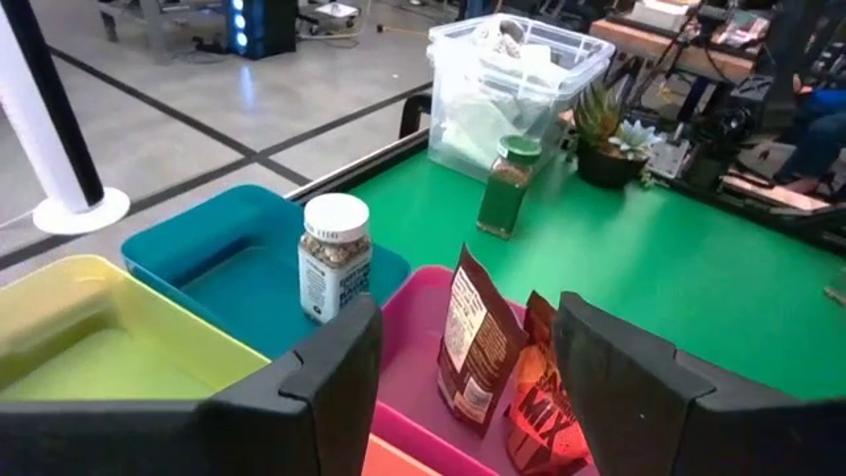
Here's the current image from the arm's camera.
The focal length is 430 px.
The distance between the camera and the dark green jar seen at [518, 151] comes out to 432 millimeters.
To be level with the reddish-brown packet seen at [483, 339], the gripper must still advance 125 millimeters.
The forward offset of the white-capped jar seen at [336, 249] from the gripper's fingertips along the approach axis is 185 millimeters.
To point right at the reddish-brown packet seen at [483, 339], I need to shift 23 millimeters right and 87 millimeters down.
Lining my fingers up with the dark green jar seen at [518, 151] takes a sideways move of 81 millimeters right.
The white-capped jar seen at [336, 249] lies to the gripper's left.
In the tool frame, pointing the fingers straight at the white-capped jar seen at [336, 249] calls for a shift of 75 millimeters left and 52 millimeters down.
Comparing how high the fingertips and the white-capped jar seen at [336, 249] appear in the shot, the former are lower.
